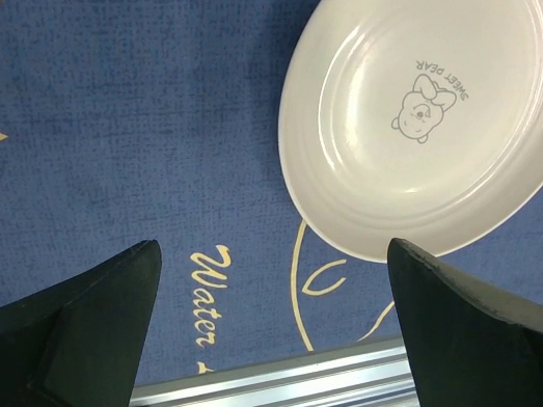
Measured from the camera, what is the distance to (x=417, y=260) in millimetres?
119

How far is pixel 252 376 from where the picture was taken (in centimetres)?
33.1

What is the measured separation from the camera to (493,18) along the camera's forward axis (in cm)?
22.2

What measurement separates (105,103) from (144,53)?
0.103 ft

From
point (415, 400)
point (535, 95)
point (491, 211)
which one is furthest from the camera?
point (415, 400)

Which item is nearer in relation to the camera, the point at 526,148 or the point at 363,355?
the point at 526,148

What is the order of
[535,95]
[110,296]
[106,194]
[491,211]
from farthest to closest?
[491,211]
[535,95]
[106,194]
[110,296]

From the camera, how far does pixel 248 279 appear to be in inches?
10.94

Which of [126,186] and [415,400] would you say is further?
[415,400]

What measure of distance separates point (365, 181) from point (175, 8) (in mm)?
146

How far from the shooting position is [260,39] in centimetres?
20.2

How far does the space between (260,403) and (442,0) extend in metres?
0.33

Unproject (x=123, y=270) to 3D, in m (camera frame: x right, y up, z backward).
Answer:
(-0.042, -0.019, -0.114)

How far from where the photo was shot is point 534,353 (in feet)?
0.21

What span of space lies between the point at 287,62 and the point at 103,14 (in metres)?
0.09

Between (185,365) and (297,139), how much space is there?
19.3 centimetres

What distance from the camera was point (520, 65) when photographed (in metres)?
0.24

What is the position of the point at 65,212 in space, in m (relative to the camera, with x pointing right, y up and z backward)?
(-0.112, -0.005, -0.219)

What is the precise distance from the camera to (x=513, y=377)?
0.233ft

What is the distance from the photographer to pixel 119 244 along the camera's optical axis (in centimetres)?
23.8

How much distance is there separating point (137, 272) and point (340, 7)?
0.15m

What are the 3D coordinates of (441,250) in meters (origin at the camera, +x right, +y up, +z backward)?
(0.115, -0.032, -0.274)

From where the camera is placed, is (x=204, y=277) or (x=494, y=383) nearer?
(x=494, y=383)
